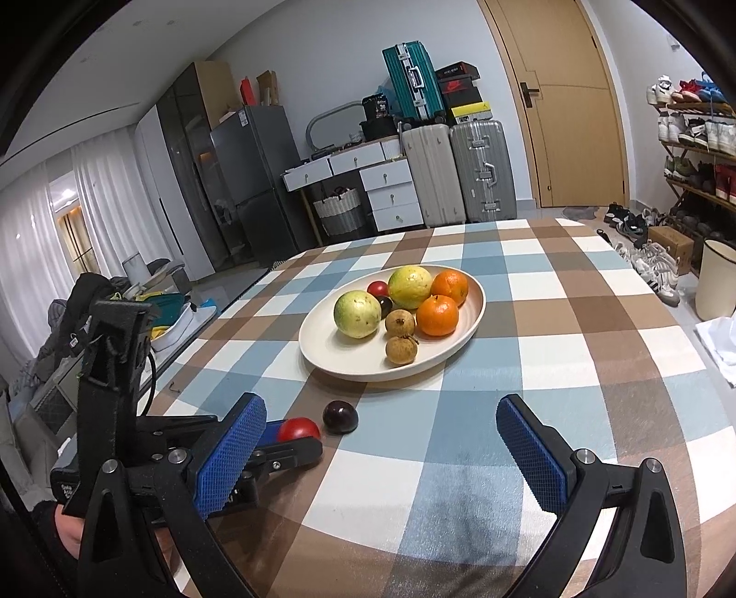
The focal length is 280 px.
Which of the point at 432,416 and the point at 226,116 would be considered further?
the point at 226,116

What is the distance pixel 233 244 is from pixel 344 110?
1751mm

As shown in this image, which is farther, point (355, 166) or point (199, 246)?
point (199, 246)

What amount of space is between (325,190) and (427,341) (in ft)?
7.10

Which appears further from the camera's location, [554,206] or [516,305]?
[554,206]

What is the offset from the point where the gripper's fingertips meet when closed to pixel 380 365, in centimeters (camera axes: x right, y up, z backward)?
(-0.2, -0.7, -13.2)

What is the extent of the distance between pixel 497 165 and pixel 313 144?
159.0cm

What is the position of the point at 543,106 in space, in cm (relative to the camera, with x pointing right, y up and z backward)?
(125.7, 164.6, -144.1)

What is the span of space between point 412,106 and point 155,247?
3.35 meters

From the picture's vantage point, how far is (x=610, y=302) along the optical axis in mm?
236

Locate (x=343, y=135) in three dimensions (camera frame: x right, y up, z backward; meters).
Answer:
(-0.323, 1.555, -2.021)

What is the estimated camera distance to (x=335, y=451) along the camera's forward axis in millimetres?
194

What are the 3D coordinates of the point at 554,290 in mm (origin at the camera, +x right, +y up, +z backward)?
(202, 32, -285)

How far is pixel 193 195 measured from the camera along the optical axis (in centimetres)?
237.3

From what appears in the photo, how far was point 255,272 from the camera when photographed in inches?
96.77

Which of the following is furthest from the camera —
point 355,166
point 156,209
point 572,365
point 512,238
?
point 156,209

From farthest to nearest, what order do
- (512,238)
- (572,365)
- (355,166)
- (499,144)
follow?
1. (355,166)
2. (499,144)
3. (512,238)
4. (572,365)

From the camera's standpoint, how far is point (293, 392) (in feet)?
0.86

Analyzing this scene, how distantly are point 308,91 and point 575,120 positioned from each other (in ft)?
7.48

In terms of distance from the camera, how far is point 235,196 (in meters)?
2.20

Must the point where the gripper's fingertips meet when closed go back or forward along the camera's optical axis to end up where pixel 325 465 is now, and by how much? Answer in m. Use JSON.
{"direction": "forward", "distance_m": 0.055}

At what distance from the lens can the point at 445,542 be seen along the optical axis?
119mm

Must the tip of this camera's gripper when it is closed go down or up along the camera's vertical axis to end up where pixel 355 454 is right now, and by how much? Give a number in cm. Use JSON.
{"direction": "down", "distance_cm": 6.2}

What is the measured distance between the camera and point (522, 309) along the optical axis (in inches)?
10.86

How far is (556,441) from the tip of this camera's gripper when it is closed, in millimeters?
80

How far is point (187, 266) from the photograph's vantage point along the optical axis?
2.93 metres

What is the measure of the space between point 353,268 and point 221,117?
2721mm
